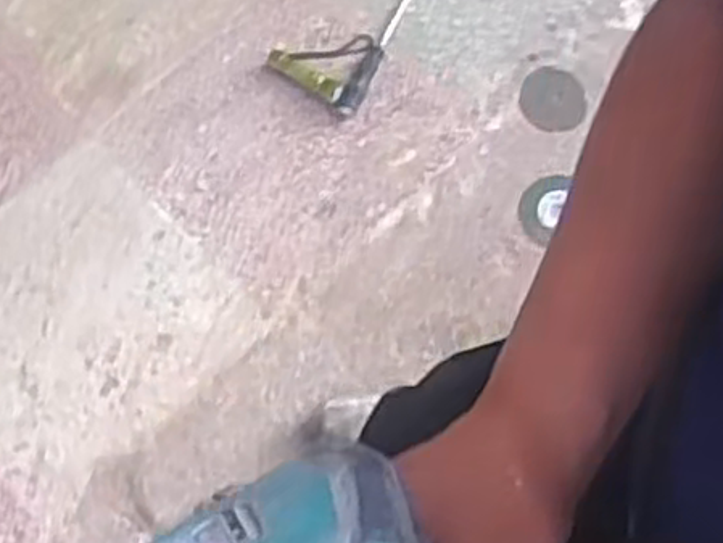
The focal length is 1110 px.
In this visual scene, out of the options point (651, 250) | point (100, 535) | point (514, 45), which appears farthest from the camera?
point (514, 45)

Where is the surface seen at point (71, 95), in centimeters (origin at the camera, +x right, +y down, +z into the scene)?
(-41.5, -25.1, 159.9)

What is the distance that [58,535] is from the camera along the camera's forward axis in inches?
56.01

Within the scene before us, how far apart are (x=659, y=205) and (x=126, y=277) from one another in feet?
3.741

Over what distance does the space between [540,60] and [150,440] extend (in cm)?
75.9

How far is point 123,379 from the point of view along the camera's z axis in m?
1.466

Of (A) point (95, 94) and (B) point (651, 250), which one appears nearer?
(B) point (651, 250)

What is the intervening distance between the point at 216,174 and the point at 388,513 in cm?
127.4

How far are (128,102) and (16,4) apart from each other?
22.9cm

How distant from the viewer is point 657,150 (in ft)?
1.490

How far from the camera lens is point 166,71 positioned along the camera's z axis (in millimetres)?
1606

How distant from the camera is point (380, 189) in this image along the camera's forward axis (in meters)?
1.536

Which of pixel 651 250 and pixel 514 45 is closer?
pixel 651 250

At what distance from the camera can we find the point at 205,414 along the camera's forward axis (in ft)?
4.749

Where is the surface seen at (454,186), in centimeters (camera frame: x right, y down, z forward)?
(13.0, -11.8, 154.7)

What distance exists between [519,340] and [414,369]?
1066mm

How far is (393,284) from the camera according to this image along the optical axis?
1521 millimetres

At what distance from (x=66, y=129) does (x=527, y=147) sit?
0.650m

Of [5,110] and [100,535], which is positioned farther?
[5,110]

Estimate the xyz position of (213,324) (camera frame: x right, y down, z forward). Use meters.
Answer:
(-0.200, 0.072, 1.490)

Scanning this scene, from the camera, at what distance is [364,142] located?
155.6 centimetres

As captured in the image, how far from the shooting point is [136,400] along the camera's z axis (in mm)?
1458

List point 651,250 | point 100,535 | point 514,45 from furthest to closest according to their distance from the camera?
point 514,45 → point 100,535 → point 651,250
